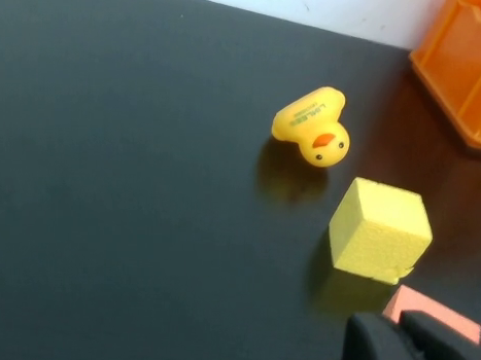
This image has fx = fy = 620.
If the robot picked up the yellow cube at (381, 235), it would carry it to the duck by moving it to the left in the frame.
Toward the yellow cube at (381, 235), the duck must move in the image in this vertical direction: down.
